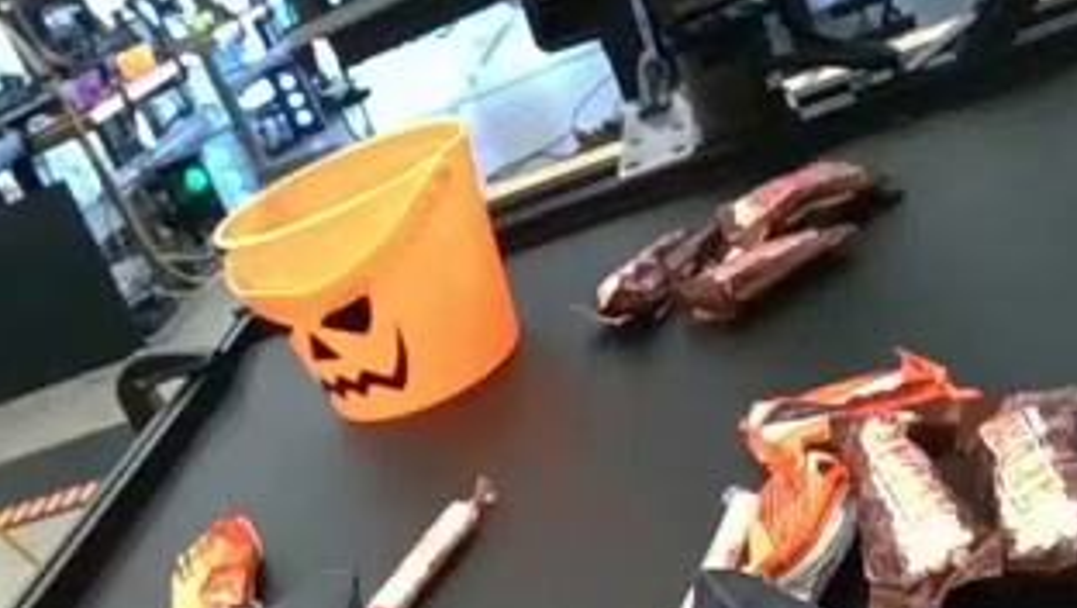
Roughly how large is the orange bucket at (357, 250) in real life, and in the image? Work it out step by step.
Real size ≈ 12.2 cm
Opposite edges: (269, 318), (495, 242)
Size in the image = √((495 − 269)² + (318 − 242)²) = 238 px
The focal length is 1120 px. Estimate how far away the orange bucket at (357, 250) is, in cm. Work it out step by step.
Depth = focal length × real size ÷ size in the image = 1120 × 12.2 ÷ 238 = 57.4 cm
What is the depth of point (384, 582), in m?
0.450
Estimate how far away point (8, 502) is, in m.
3.527
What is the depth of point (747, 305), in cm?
52.3
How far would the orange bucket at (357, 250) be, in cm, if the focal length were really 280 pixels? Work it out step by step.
Depth = focal length × real size ÷ size in the image = 280 × 12.2 ÷ 238 = 14.4 cm
